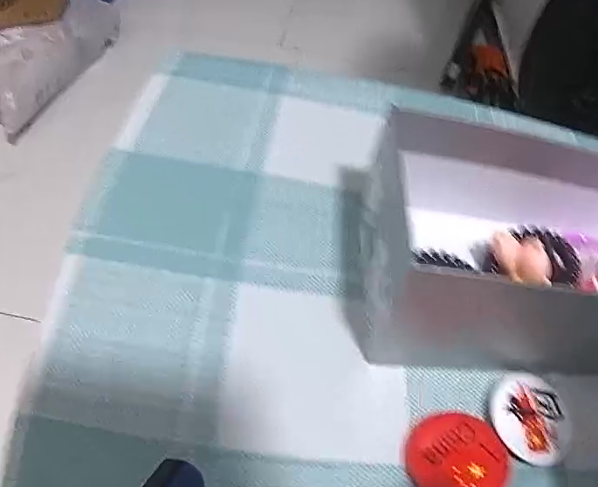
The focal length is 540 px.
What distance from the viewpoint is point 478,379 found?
0.709 feet

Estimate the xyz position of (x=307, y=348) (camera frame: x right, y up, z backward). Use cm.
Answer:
(0.3, -4.2, -21.6)

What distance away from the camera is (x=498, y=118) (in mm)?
357

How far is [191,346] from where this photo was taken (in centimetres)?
20.9

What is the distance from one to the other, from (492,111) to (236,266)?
0.232m

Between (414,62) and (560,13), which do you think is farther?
(414,62)

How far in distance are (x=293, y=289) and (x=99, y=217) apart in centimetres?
9.9

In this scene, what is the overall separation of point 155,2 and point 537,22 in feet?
3.269

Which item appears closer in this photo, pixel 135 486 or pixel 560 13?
pixel 135 486

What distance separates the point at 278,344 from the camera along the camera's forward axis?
0.215m

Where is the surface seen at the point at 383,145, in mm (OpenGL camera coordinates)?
(36, 43, -232)

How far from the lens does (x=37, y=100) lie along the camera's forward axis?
2.927 ft

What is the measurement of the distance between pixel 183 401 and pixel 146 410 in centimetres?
1.5

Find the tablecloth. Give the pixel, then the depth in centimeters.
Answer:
[223,265], 23.8 centimeters

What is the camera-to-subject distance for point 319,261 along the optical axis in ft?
0.811

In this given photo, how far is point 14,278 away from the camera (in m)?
0.708

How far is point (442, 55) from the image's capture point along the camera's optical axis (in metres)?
1.296

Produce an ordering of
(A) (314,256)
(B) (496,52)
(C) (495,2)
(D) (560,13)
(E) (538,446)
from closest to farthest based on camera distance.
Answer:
(E) (538,446) → (A) (314,256) → (D) (560,13) → (B) (496,52) → (C) (495,2)
